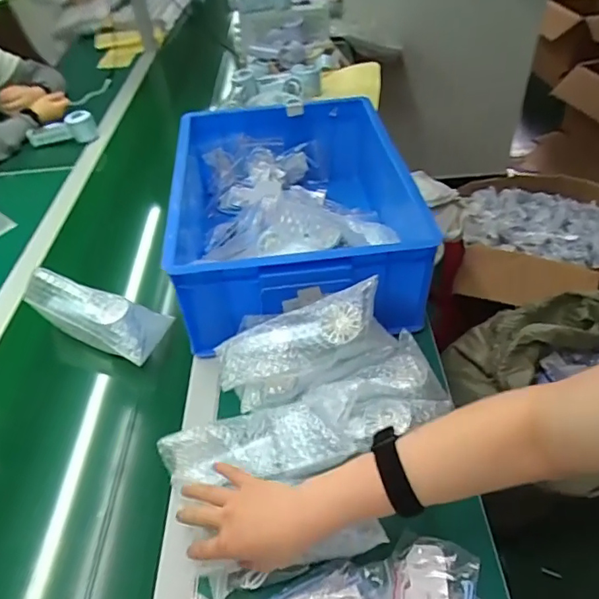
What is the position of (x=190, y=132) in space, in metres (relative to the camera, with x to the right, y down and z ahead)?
(-0.194, -0.298, 0.930)

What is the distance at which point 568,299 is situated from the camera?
1.089 meters

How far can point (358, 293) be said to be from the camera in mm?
597

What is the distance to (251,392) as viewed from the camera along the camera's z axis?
0.594 m

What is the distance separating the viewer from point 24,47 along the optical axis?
6.194 ft

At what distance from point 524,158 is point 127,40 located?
1.781 metres

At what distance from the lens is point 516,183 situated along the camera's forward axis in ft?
5.158

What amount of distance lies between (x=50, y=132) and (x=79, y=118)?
0.087 meters

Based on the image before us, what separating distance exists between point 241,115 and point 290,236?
316 millimetres

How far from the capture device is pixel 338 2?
1456mm

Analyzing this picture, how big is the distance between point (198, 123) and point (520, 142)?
74.79 inches

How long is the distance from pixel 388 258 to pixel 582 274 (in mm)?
918

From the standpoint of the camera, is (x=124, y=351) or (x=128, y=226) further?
(x=128, y=226)

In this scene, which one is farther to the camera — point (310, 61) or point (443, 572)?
point (310, 61)

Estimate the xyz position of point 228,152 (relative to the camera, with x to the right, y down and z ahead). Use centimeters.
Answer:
(-13.2, -27.4, 96.6)

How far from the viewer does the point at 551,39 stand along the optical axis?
7.148 feet

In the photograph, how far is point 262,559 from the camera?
450mm

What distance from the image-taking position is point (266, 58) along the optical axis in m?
1.364

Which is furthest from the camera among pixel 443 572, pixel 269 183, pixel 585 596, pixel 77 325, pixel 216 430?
pixel 585 596

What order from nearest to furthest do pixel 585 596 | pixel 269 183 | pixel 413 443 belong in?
pixel 413 443 < pixel 269 183 < pixel 585 596

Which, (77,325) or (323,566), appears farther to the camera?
(77,325)

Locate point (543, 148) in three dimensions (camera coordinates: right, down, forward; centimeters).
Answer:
(114.0, -70.6, 242.1)

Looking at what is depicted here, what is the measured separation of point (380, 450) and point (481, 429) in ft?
0.299
